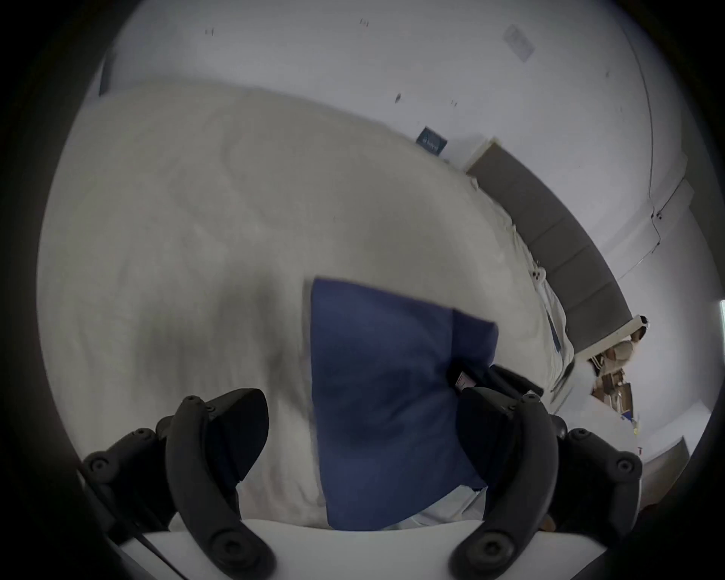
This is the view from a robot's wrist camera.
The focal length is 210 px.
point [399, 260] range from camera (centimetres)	28
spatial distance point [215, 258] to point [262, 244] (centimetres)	5
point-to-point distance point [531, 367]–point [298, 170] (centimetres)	57
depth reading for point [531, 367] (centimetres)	34
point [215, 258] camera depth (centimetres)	16
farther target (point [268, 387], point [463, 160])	point [463, 160]
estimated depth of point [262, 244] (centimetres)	19
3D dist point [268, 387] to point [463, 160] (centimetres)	148
